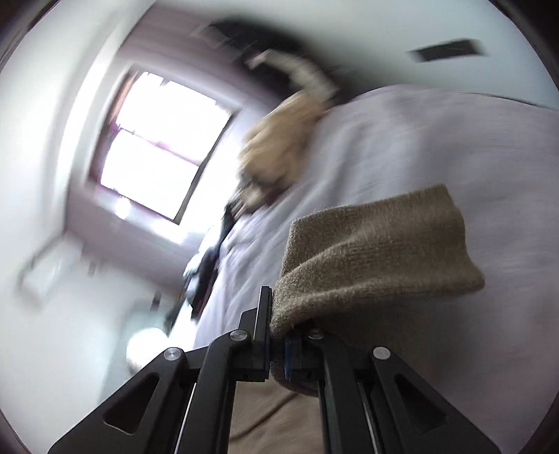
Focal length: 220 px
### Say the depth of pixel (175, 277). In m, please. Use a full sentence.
Seen from the camera, pixel (175, 277) lies at a depth of 2.27 m.

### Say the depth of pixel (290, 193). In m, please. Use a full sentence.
Seen from the camera, pixel (290, 193) lies at a depth of 0.54 m.

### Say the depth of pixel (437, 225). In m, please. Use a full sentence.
Seen from the camera, pixel (437, 225) lies at a depth of 0.10 m.

